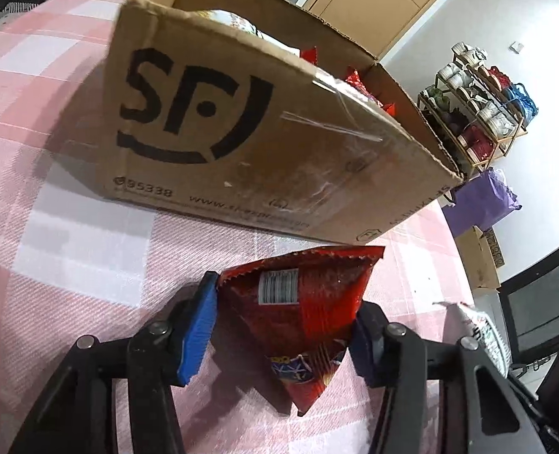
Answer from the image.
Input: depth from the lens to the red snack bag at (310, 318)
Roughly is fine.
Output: 4 in
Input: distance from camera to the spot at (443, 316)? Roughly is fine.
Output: 10 in
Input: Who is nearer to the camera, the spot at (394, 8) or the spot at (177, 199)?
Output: the spot at (177, 199)
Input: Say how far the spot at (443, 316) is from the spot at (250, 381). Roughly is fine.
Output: 10 in
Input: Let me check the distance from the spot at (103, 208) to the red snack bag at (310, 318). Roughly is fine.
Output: 5 in
